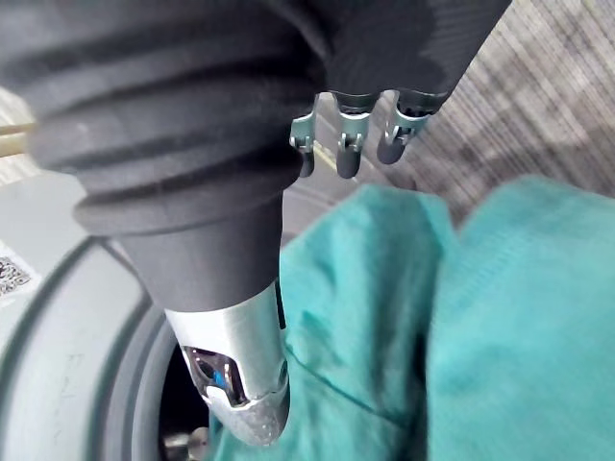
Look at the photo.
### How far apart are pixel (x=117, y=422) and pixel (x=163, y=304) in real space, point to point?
approximately 160 mm

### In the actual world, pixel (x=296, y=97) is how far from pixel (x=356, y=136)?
approximately 112 mm

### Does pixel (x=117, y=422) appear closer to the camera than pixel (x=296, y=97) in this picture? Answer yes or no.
no

